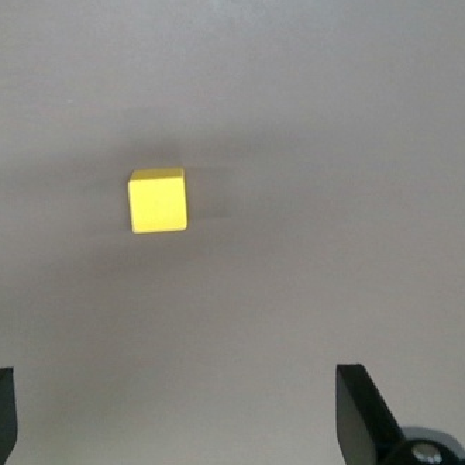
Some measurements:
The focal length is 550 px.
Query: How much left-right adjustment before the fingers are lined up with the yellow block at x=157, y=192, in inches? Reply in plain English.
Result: Estimate: 1.4 inches left.
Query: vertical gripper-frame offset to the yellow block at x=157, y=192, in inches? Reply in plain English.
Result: Offset is 0.3 inches up.
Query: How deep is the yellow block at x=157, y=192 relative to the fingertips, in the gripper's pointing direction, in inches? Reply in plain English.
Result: About 13.1 inches.
